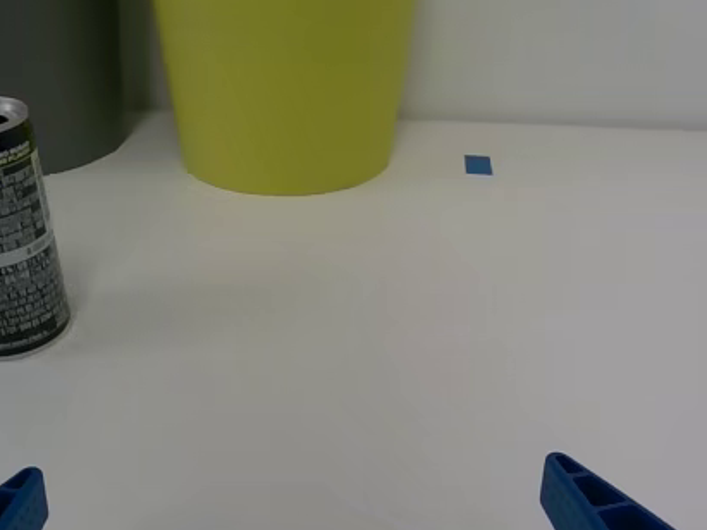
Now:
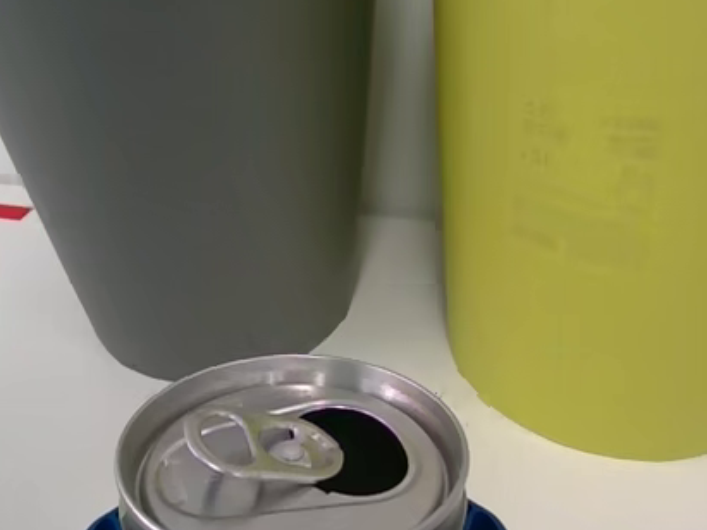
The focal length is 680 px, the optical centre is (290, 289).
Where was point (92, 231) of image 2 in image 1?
out of view
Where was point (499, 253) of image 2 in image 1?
[179, 51]
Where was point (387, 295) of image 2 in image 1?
[146, 143]
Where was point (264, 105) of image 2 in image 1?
out of view
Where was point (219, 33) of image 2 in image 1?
out of view
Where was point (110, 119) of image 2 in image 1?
out of view
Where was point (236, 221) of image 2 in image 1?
[14, 39]
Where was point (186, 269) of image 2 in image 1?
out of view
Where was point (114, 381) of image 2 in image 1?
out of view
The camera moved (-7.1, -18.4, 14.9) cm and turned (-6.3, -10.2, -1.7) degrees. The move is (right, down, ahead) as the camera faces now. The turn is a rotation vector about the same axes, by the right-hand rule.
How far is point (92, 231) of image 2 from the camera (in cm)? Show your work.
In image 1: out of view, so can't triangulate
Estimated depth ≈ 29.3 cm
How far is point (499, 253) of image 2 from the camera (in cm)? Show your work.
In image 1: (179, 51)
Lens distortion: small
With the camera's turn undone = (179, 51) rotated by (6.3, 10.2, 1.7) degrees = (307, -35)
Parallax in y = -35 - 253 = -288 px
Pixels from centre = -35 - 289 = -324 px
Depth = (focal length × move down - pixels from centre × move ahead) / parallax = (680 × (-18.4) - (-324) × 14.9) / (-288) = (-12512 - (-4827.6)) / (-288) = -7684.4 / (-288) = 26.7 cm
